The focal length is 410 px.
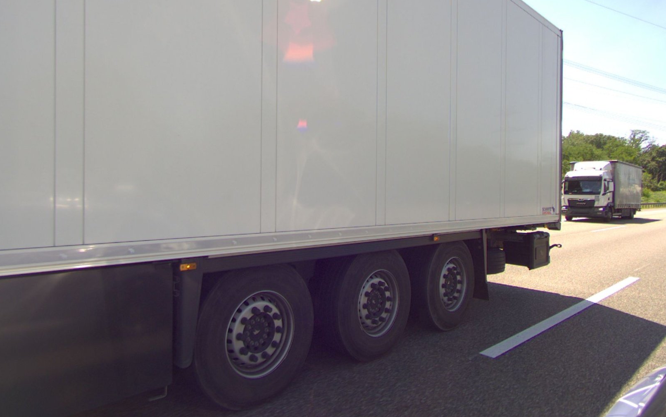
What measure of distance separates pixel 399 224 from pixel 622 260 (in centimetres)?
867

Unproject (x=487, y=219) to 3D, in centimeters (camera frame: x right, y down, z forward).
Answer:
(180, 12, 496)

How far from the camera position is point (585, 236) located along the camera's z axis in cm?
1554

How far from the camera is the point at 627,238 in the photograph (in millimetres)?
15304

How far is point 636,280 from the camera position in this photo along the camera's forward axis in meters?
7.61

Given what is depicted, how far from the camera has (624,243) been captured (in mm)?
13374

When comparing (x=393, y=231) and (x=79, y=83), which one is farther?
(x=393, y=231)

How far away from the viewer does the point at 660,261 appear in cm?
991

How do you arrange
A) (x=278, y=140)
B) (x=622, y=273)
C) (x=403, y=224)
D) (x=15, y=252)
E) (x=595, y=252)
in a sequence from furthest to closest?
(x=595, y=252)
(x=622, y=273)
(x=403, y=224)
(x=278, y=140)
(x=15, y=252)

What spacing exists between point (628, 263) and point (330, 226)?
9.07 meters

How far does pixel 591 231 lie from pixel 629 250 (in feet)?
20.3

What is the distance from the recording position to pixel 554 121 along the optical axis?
642cm

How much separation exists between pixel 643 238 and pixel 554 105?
454 inches

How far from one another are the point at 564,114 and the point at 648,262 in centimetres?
534

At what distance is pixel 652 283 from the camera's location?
739 centimetres

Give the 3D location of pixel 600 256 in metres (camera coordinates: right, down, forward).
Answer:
(6.46, 1.12, 10.50)

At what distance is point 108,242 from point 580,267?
370 inches

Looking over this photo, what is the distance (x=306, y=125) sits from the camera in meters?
3.04

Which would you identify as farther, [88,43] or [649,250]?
[649,250]

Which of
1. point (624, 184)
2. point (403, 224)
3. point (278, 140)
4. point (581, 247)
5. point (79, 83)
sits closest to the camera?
point (79, 83)

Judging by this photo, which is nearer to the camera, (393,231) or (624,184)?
(393,231)

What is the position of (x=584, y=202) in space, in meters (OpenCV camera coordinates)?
(15.36, -0.35, 26.36)

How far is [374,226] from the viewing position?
11.2ft
